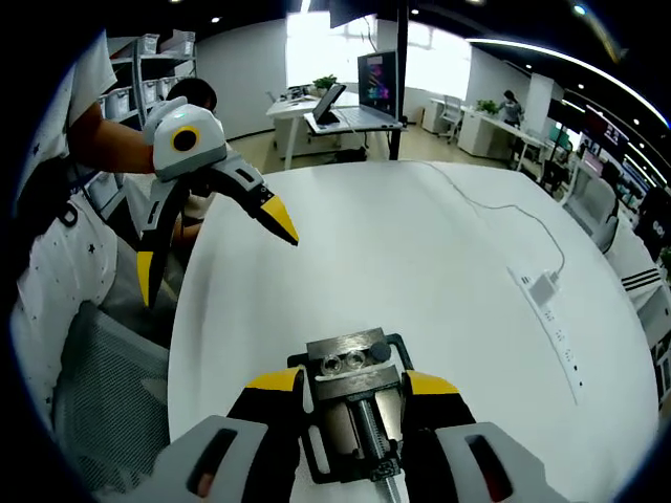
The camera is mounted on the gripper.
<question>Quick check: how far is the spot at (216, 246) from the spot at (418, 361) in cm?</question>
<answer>37.2</answer>
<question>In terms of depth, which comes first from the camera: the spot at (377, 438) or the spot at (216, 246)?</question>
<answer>spot at (377, 438)</answer>
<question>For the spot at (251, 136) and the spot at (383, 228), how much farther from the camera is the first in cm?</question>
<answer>309.7</answer>
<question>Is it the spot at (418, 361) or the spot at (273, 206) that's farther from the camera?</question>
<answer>spot at (418, 361)</answer>
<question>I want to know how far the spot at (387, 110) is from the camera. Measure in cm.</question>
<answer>55.2</answer>
